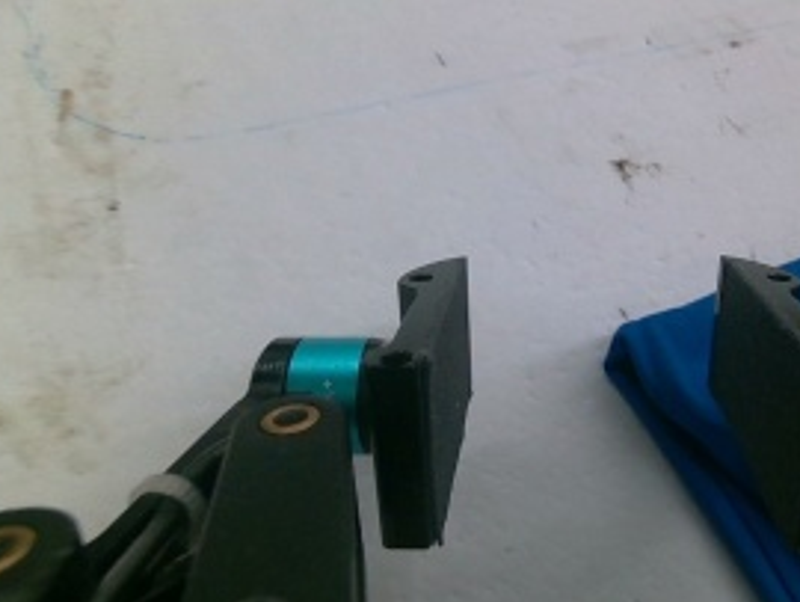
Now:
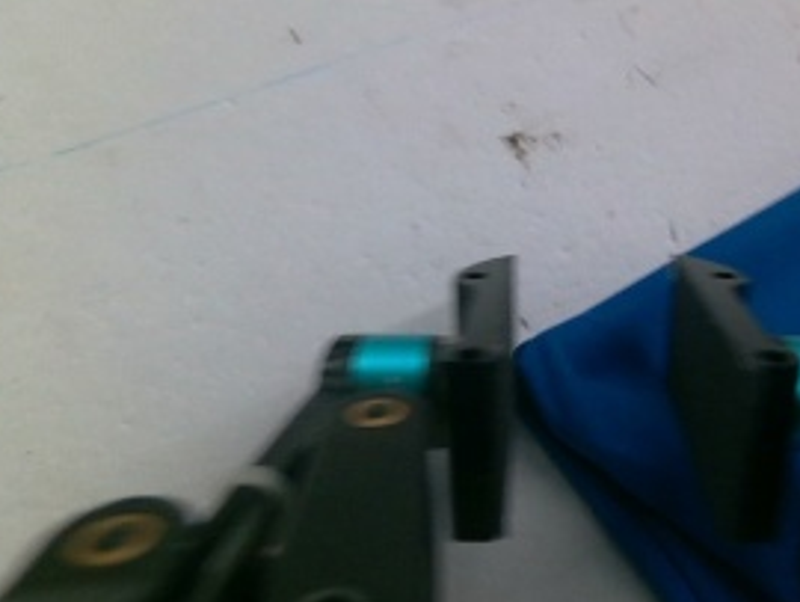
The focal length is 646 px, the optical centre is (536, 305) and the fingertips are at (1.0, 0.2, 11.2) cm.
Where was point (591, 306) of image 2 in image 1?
[682, 304]
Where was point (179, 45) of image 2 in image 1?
[347, 57]
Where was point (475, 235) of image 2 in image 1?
[584, 238]
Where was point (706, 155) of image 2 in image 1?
[785, 197]
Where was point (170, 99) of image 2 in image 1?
[338, 98]
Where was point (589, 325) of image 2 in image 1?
[685, 317]
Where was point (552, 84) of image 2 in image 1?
[654, 123]
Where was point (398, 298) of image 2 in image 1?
[518, 279]
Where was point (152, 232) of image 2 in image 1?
[320, 201]
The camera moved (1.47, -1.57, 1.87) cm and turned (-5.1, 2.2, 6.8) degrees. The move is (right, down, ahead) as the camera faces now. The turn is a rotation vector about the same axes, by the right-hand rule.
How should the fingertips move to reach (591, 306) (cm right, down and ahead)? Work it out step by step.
Match in image 1: (682, 304)
Lens distortion: small
Without the rotation = (682, 304) rotated by (5.1, -2.2, -6.8) degrees = (652, 231)
Parallax in y = 231 − 306 = -75 px
Pixels from centre = 231 − 305 = -74 px
Depth = (focal length × move down − pixels from centre × move ahead) / parallax = (646 × (-1.57) − (-74) × 1.87) / (-75) = (-1014.22 − (-138.38)) / (-75) = -875.84 / (-75) = 11.7 cm
Right of the camera = (x − centre x) × depth / focal length = (591 − 536) × 11.7 / 646 = 1.0 cm
Down from the camera = (y − centre y) × depth / focal length = (306 − 305) × 11.7 / 646 = 0.0 cm
From the fingertips = (right, down, depth) − fingertips = (1.0, 0.0, 11.7) − (1.0, 0.2, 11.2) = (0.0, -0.2, 0.5) cm
Between the fingers? yes
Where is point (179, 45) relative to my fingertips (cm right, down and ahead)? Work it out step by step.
Match in image 1: (347, 57)
Lens distortion: small
Without the rotation = (347, 57) rotated by (5.1, -2.2, -6.8) degrees = (279, 12)
Parallax in x = 279 − 179 = 100 px
Pixels from centre = 279 − 536 = -257 px
Depth = (focal length × move right − pixels from centre × move ahead) / parallax = (646 × 1.47 − (-257) × 1.87) / 100 = (949.62 − (-480.59)) / 100 = 1430.21 / 100 = 14.3 cm
Right of the camera = (x − centre x) × depth / focal length = (179 − 536) × 14.3 / 646 = -7.9 cm
Down from the camera = (y − centre y) × depth / focal length = (45 − 305) × 14.3 / 646 = -5.8 cm
From the fingertips = (right, down, depth) − fingertips = (-7.9, -5.8, 14.3) − (1.0, 0.2, 11.2) = (-8.9, -6.0, 3.1) cm
Between the fingers? no
